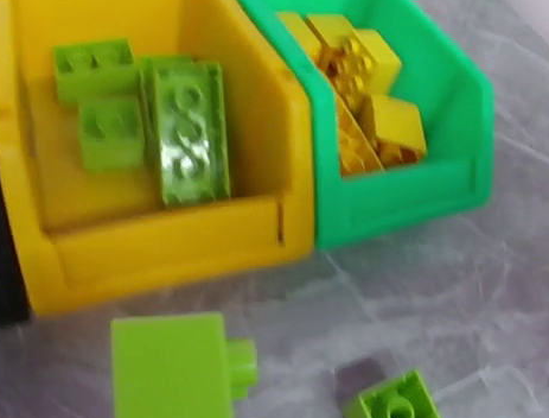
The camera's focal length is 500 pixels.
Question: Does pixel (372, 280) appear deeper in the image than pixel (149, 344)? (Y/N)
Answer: Y

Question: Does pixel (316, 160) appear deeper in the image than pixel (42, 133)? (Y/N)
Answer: N

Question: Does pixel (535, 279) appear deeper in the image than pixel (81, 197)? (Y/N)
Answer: Y

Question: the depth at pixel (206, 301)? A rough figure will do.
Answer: Roughly 0.22 m from the viewpoint.

